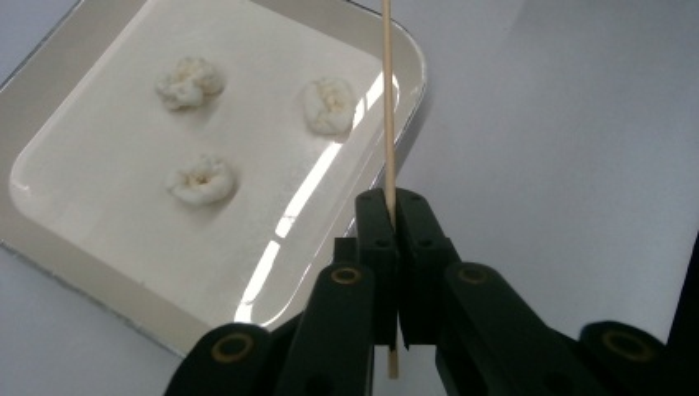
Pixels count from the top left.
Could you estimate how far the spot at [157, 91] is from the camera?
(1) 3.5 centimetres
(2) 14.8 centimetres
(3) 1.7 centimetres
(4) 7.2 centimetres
2
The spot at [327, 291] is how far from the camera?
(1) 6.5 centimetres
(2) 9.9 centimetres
1
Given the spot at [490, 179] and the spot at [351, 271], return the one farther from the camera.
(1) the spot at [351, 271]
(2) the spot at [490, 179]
2
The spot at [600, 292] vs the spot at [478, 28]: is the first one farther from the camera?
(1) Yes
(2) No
2
